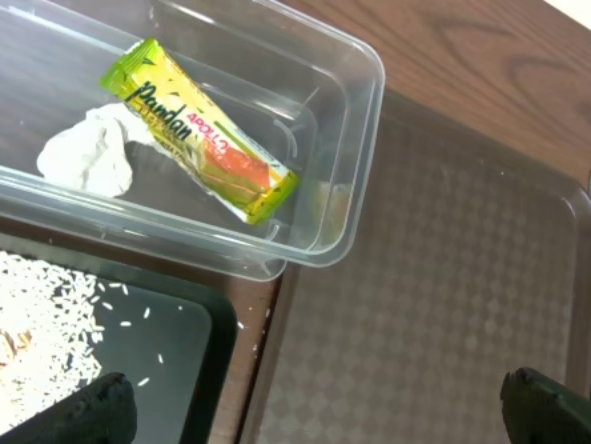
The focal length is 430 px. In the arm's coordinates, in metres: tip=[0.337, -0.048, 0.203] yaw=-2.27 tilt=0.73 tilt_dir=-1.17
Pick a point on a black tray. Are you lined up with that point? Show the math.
Black tray: pixel (173, 360)
Where the gripper would land if it went straight down: (194, 343)
Offset right in the image ≈ -0.013 m
Offset up in the image ≈ -0.011 m
Image right, in the arm's axes = (cos(yaw), sin(yaw)) = (cos(-2.27), sin(-2.27)) = (-0.644, -0.765)
Image up, in the arm's axes = (-sin(yaw), cos(yaw)) = (0.765, -0.644)
Move = offset right × image right + offset up × image up = -0.013 × (-0.644, -0.765) + (-0.011) × (0.765, -0.644) = (0.000, 0.017) m
Goal = tip + move = (0.337, -0.048) + (0.000, 0.017) = (0.337, -0.031) m
Length of the move = √(0.000² + 0.017²) = 0.017 m
Lined up (within 0.02 m)? 0.017 < 0.02, so yes
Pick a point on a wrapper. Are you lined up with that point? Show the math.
Wrapper: pixel (200, 130)
Where the gripper would land if it went straight down: (194, 343)
Offset right in the image ≈ -0.008 m
Offset up in the image ≈ 0.141 m
Image right, in the arm's axes = (cos(yaw), sin(yaw)) = (cos(-2.27), sin(-2.27)) = (-0.644, -0.765)
Image up, in the arm's axes = (-sin(yaw), cos(yaw)) = (0.765, -0.644)
Move = offset right × image right + offset up × image up = -0.008 × (-0.644, -0.765) + 0.141 × (0.765, -0.644) = (0.113, -0.085) m
Goal = tip + move = (0.337, -0.048) + (0.113, -0.085) = (0.450, -0.133) m
Length of the move = √(0.113² + (-0.085)²) = 0.141 m
Lined up (within 0.02 m)? 0.141 ≥ 0.02, so no
